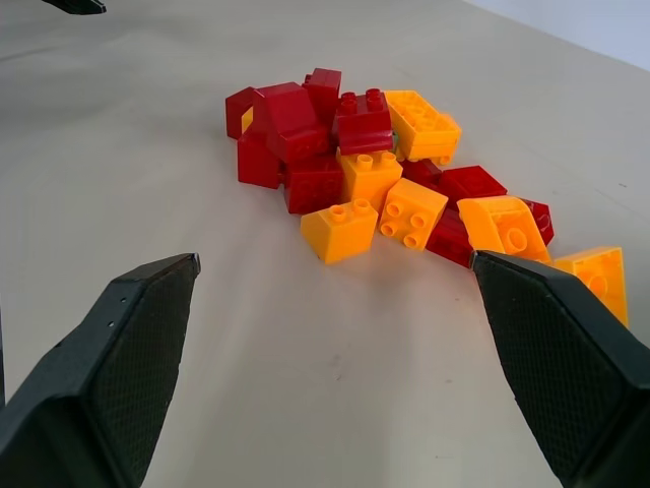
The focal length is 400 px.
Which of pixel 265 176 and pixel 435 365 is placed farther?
pixel 265 176

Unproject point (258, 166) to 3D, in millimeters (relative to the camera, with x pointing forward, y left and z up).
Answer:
(250, 38, 48)

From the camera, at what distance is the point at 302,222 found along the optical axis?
0.227m

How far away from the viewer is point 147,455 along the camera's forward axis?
0.235 feet

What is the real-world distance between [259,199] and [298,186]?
33 millimetres

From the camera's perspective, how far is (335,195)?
0.778 ft

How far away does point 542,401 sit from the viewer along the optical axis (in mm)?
72

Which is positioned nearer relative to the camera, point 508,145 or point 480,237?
point 480,237

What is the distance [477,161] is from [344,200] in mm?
128

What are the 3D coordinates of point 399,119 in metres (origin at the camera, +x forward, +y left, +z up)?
(0.260, -0.052, 0.081)

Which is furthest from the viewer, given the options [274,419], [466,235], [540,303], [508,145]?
[508,145]

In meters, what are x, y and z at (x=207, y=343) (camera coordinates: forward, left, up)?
(0.178, 0.050, -0.044)

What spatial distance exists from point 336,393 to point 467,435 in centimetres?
5.4

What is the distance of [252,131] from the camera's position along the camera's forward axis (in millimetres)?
247

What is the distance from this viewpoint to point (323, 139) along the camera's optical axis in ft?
0.773

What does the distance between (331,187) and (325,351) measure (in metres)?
0.097

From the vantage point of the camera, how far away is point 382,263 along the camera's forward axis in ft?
0.720

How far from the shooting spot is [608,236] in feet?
0.807

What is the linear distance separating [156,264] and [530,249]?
0.611ft

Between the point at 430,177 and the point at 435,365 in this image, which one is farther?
the point at 430,177

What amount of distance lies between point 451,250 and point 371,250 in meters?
0.044

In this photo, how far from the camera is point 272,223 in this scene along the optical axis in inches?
9.30

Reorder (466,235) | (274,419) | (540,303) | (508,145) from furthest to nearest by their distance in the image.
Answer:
(508,145) → (466,235) → (274,419) → (540,303)
